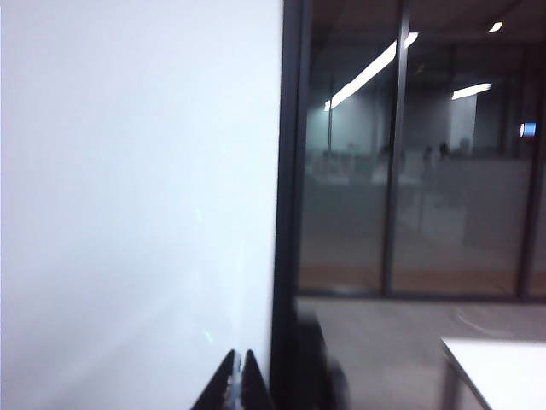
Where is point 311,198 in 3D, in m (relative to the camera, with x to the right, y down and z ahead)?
(0.260, -0.040, 2.962)

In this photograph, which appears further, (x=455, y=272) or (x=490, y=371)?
(x=455, y=272)

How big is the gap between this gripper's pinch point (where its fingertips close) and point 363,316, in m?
3.037

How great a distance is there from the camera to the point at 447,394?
104.1 centimetres

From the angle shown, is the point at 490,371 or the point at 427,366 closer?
the point at 490,371

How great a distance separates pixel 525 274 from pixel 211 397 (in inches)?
132.06

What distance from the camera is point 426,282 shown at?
10.153 ft

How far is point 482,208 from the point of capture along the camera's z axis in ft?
9.307

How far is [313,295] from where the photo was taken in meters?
3.124

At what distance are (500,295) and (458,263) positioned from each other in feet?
1.237

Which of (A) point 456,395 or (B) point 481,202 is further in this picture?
(B) point 481,202

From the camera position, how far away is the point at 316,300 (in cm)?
319.4

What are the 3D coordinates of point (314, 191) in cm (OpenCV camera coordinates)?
(27.8, -9.2, 294.9)

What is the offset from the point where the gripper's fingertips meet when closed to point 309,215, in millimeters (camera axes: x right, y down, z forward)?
(252, 55, 2902)

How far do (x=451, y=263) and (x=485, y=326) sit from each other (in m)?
0.493

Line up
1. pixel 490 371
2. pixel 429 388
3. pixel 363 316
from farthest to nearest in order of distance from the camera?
pixel 363 316 → pixel 429 388 → pixel 490 371

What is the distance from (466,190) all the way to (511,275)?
75.1 centimetres

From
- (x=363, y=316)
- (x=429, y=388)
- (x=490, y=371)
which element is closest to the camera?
(x=490, y=371)

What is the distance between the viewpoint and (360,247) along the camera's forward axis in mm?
3072

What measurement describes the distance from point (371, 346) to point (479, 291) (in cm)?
106.3

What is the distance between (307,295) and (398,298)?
71.7cm

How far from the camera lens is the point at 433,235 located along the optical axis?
9.694 feet

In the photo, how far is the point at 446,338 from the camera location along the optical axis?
2.667 metres

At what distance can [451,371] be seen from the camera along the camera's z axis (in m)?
1.017

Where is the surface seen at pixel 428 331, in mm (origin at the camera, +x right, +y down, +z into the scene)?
(1066, 904, 2756)
